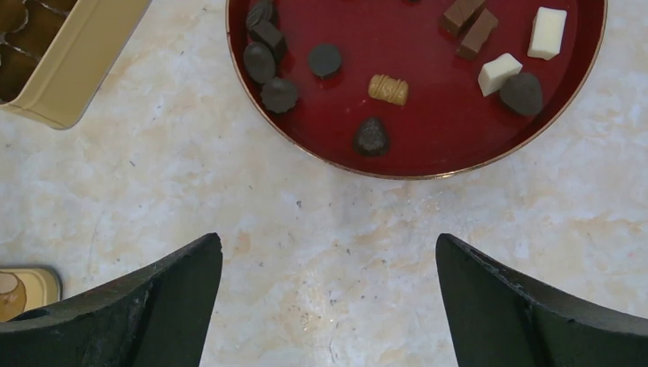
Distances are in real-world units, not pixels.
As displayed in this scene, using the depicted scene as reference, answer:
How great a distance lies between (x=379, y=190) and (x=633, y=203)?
0.640ft

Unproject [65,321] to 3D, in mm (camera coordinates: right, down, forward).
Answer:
(-45, 24, 67)

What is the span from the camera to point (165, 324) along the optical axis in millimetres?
100

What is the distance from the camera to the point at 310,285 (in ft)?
1.012

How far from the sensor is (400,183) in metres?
0.311

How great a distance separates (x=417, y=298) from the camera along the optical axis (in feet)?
0.967

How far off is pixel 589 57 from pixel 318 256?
259 mm

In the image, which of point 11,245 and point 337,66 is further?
point 11,245

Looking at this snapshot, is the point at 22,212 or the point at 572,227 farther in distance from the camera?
the point at 22,212

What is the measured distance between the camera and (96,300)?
0.275 feet

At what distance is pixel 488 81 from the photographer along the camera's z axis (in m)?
0.290

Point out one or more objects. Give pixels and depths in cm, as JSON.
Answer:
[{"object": "chocolate", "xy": [324, 59], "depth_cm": 31.8}, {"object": "red tray", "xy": [380, 171], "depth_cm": 29.7}]

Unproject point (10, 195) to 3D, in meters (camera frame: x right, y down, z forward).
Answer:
(-0.290, 0.011, 0.362)

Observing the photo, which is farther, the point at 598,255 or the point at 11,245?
the point at 11,245

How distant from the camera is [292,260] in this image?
31.4 cm

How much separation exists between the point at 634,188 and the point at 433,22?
0.208 meters

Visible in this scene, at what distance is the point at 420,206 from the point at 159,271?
23.8 centimetres

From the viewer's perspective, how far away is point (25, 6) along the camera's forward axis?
33.1 centimetres
